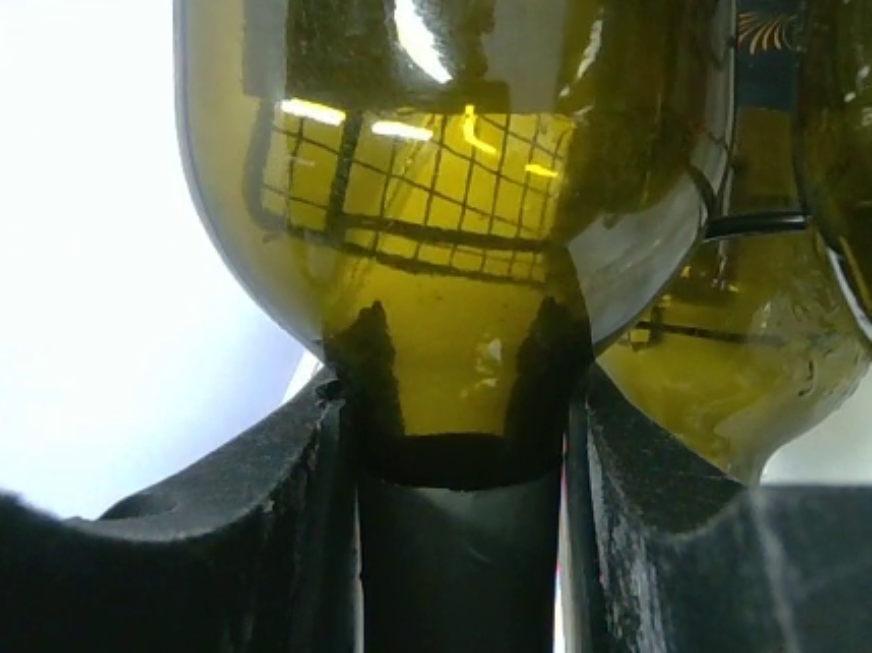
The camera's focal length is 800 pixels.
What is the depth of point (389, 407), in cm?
10.6
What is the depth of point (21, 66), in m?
0.273
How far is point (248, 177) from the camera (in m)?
0.096
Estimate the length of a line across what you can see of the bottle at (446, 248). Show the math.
Physical size ≈ 6.4 cm
Opposite edges: (218, 248), (692, 248)
Size in the image = 692 - 218 = 474 px
